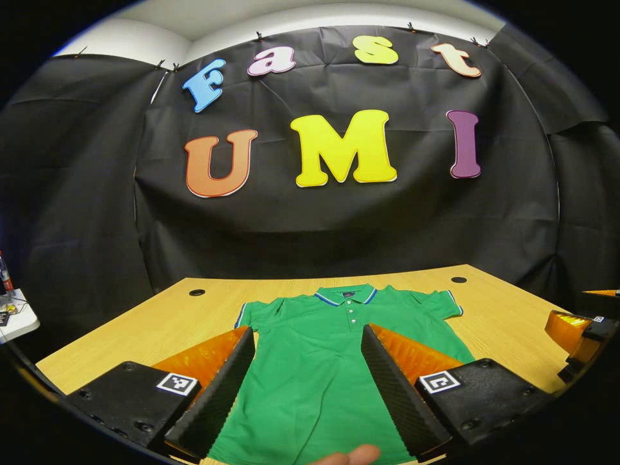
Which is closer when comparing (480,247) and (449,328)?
(449,328)

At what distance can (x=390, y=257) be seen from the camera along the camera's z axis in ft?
2.316

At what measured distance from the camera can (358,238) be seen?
707 mm

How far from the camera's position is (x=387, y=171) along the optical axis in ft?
2.126

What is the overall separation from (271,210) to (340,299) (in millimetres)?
415

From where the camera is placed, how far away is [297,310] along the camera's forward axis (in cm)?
45.9

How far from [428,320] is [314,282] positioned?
39.0 cm

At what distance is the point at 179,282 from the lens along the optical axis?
66.5 cm

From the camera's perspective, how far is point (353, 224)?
0.696 metres

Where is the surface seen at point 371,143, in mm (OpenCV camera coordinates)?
(217, -357, 643)

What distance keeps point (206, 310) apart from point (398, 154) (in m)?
0.821

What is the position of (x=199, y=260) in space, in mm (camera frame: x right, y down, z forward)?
(-457, 130, 761)

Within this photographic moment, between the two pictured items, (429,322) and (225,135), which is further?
(225,135)

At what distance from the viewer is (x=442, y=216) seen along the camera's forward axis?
2.202ft

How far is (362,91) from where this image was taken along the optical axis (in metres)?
0.626

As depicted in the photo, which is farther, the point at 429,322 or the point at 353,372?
the point at 429,322

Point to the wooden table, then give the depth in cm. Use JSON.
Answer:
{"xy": [154, 329], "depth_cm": 33.5}

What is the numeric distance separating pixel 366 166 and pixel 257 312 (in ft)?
1.993
